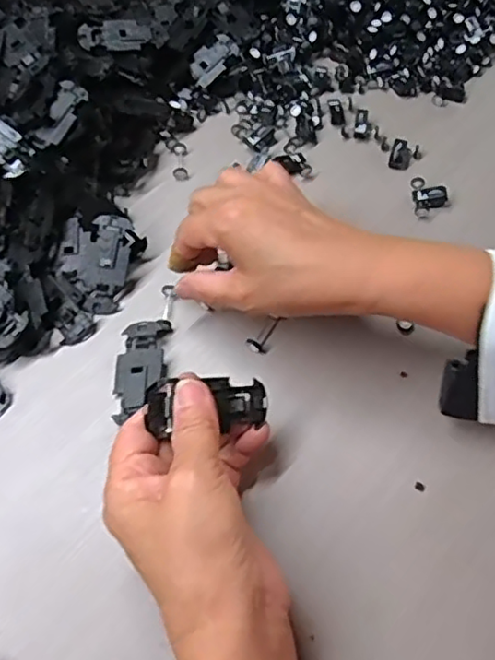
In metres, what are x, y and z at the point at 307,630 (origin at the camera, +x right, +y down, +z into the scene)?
(0.033, 0.150, 0.327)

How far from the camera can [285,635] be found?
0.286 meters

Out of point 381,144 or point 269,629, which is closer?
point 269,629

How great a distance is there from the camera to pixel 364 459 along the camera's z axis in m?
0.364

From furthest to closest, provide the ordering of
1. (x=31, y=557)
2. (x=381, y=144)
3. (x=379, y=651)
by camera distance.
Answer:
(x=381, y=144)
(x=31, y=557)
(x=379, y=651)

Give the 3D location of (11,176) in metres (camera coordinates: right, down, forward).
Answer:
(-0.161, -0.108, 0.431)

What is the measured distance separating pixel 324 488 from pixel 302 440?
1.19 inches

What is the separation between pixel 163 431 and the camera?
1.113ft

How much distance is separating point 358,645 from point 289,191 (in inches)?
9.93

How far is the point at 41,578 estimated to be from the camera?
0.353 m

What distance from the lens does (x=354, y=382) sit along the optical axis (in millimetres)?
384

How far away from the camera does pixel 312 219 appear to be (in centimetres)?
33.5

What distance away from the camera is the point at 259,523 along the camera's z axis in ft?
1.152

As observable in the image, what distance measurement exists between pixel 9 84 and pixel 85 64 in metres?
0.058

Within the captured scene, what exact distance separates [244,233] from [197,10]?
294mm

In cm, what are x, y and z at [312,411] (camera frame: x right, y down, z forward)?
(4.1, 4.9, 37.9)

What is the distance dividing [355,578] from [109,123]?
362mm

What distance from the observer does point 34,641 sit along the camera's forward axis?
0.341m

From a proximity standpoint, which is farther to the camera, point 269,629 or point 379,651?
point 379,651

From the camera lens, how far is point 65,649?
0.338 m

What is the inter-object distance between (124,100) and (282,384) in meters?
0.266

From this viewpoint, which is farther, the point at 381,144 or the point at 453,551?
the point at 381,144

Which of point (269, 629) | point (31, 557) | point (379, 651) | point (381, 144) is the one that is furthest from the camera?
point (381, 144)
